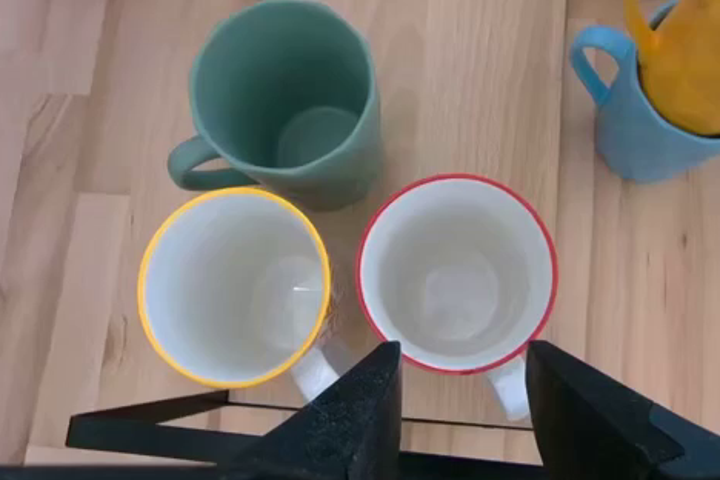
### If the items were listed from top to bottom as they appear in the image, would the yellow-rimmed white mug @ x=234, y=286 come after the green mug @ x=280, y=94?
yes

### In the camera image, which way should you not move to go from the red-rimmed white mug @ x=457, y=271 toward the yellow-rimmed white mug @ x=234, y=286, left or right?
right

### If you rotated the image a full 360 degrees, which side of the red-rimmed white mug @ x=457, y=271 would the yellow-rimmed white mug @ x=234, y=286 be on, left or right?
left

